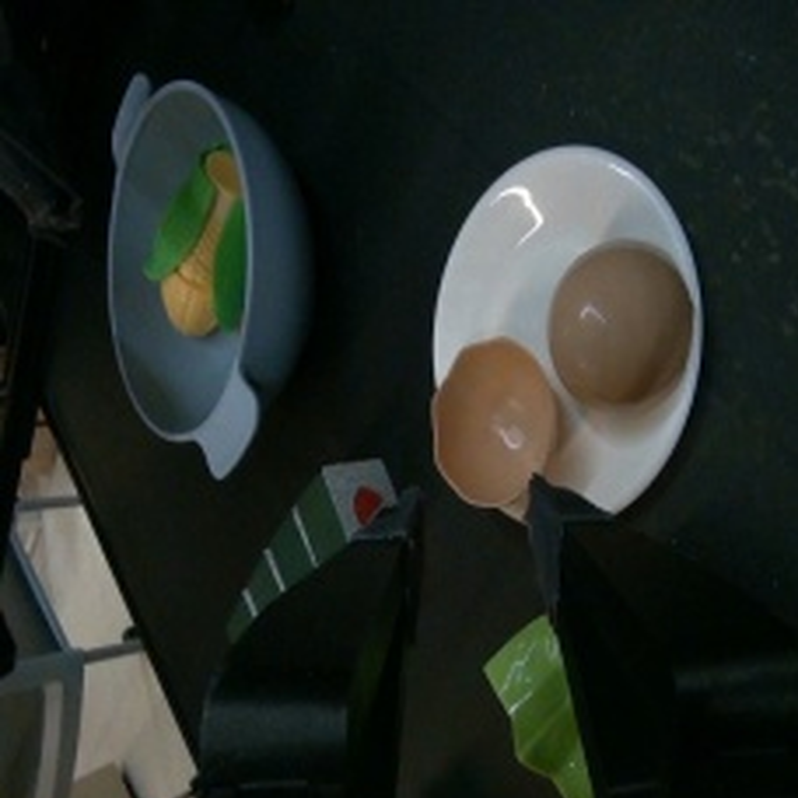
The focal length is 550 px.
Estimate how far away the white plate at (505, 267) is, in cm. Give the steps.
True size ~ 10.3 cm
Opposite edges: (453, 253), (694, 374)
Size in pixels = sqrt((694 - 453)**2 + (374 - 253)**2) = 270 px
Distance = focal length * true size / size in pixels = 550 * 10.3 / 270 = 21.0 cm
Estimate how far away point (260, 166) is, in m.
0.254
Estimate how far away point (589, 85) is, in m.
0.205
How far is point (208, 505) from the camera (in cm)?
36.9
